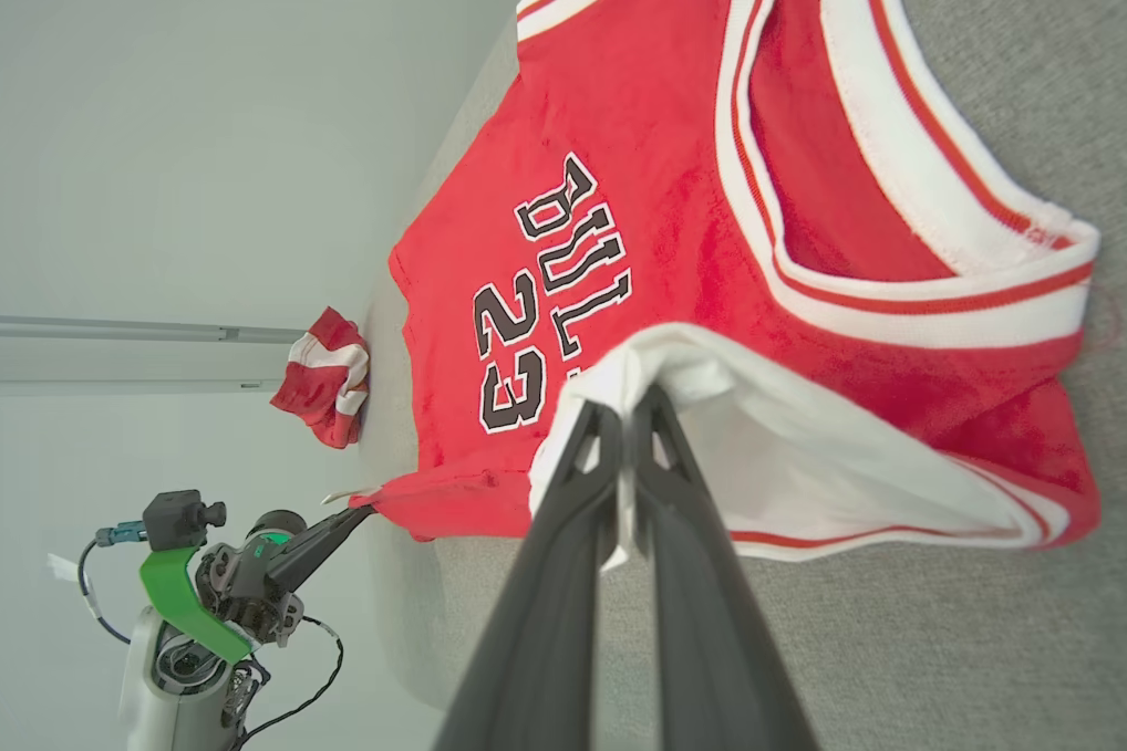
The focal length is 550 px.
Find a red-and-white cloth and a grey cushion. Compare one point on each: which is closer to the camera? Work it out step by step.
Red-and-white cloth: at (322, 393), depth ≈ 59.0 cm
Grey cushion: at (1119, 644), depth ≈ 11.6 cm
Compare the depths: 11.6 < 59.0
Closer: grey cushion
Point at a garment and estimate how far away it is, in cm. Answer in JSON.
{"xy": [725, 177], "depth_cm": 18.8}
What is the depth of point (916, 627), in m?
0.151
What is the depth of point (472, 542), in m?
0.415
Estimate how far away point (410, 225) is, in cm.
47.2
